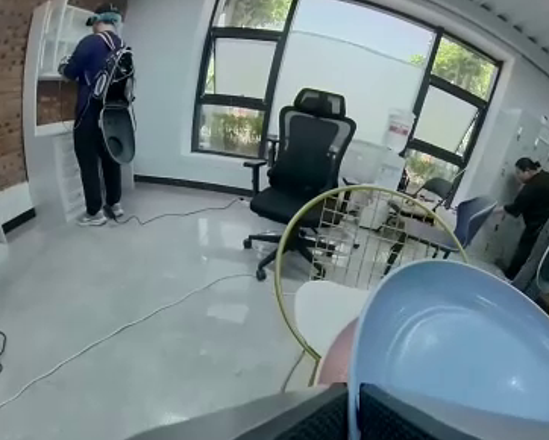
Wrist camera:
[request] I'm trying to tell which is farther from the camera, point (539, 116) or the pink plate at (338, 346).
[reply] Point (539, 116) is the farther one.
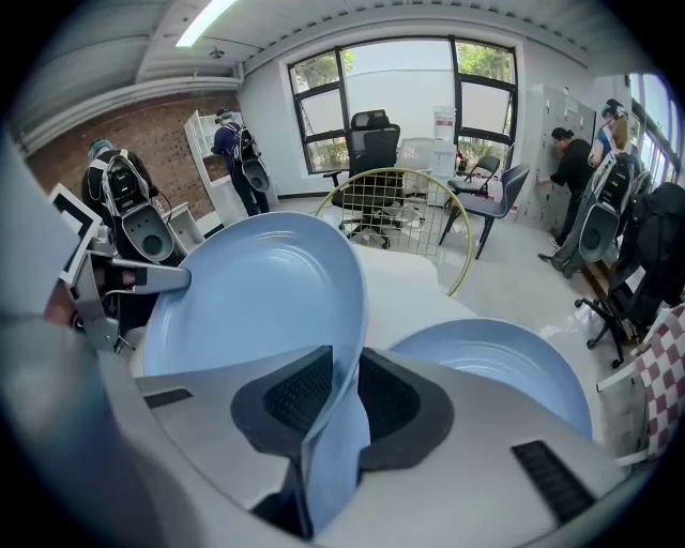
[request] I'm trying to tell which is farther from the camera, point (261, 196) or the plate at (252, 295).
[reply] Point (261, 196) is the farther one.
